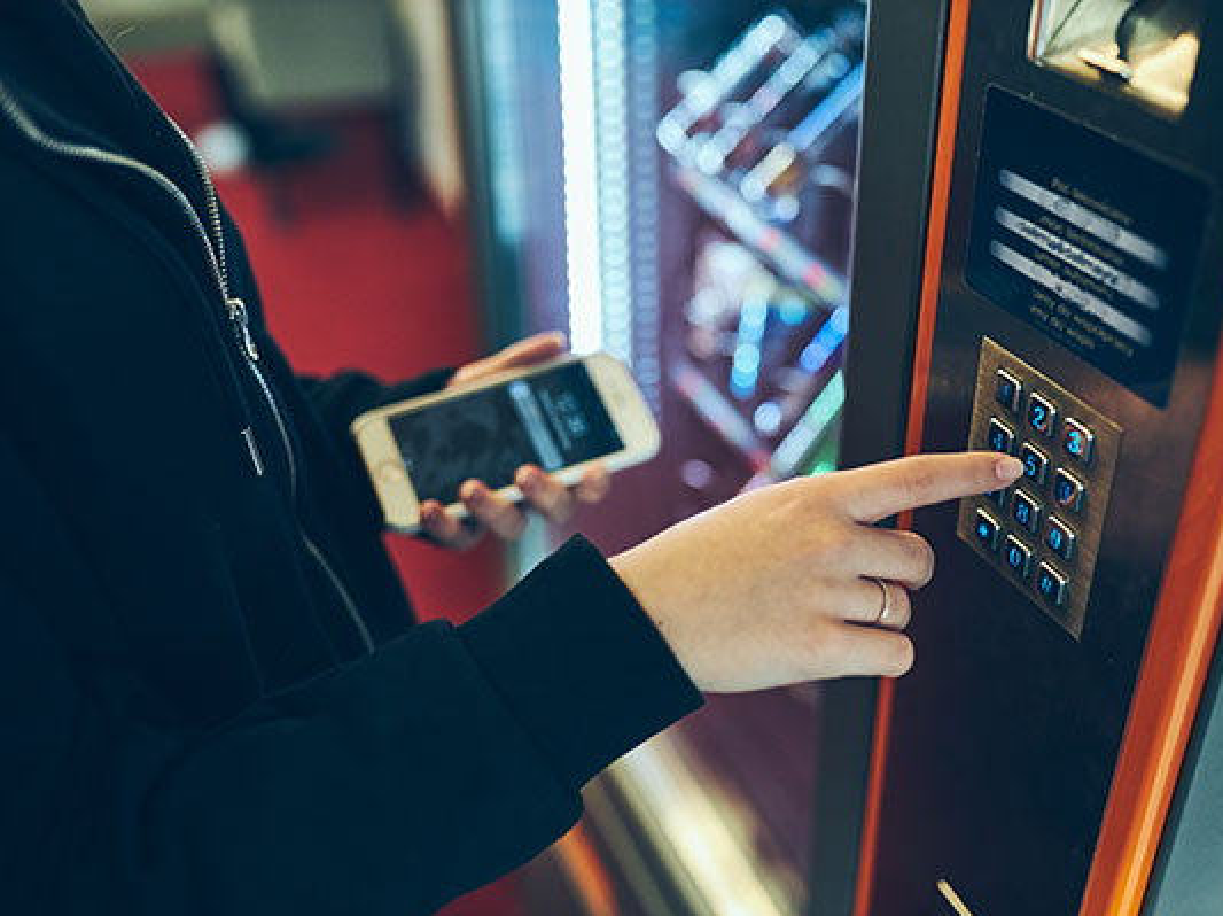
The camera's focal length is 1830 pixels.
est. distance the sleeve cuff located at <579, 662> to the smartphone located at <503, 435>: 304 mm.
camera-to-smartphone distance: 900 mm.
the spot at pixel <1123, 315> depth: 534 mm.
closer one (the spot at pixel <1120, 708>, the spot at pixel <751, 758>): The spot at pixel <1120, 708>.
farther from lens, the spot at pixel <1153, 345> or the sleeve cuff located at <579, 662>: The sleeve cuff located at <579, 662>.
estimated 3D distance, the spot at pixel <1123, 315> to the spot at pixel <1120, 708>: 126 mm.
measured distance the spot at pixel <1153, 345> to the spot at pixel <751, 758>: 796 mm.
